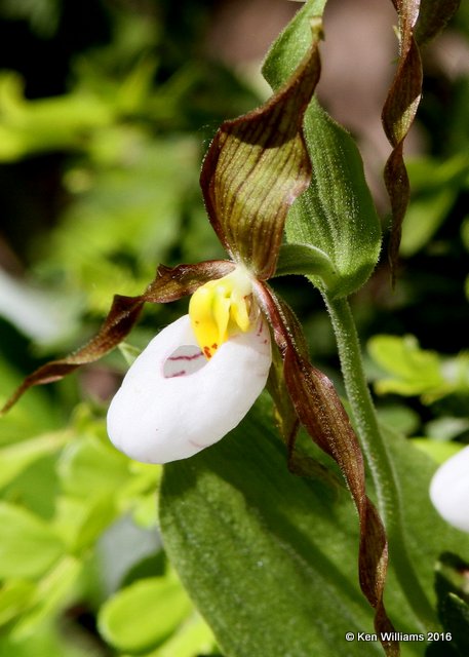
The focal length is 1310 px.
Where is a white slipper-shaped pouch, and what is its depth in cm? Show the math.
Pixel: (188, 393)
Edge pixels: (112, 440), (268, 340)
Span in the image = sqrt((268 - 112)^2 + (440 - 340)^2) = 185 px
Physical span: about 2.5 cm
Distance from the camera = focal length * physical span / span in the image = 1310 * 2.5 / 185 = 17.7 cm
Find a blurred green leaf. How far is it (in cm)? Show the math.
Pixel: (144, 614)
Edge pixels: (103, 635), (184, 592)
Span in the image = sqrt((184 - 103)^2 + (635 - 592)^2) = 92 px
Physical span: about 1.5 cm
Distance from the camera = focal length * physical span / span in the image = 1310 * 1.5 / 92 = 21.4 cm
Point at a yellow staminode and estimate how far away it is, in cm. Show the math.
Pixel: (221, 310)
Edge pixels: (200, 347), (243, 269)
Span in the image = sqrt((243 - 200)^2 + (347 - 269)^2) = 89 px
Physical span: about 1.2 cm
Distance from the camera = focal length * physical span / span in the image = 1310 * 1.2 / 89 = 17.7 cm
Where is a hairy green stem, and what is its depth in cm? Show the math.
Pixel: (377, 458)
Edge pixels: (324, 295), (426, 627)
Span in the image = sqrt((426 - 324)^2 + (627 - 295)^2) = 347 px
Physical span: about 4.9 cm
Distance from the camera = focal length * physical span / span in the image = 1310 * 4.9 / 347 = 18.5 cm
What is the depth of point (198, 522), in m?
0.197
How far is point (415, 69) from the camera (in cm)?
16.4
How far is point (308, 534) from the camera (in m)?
0.201
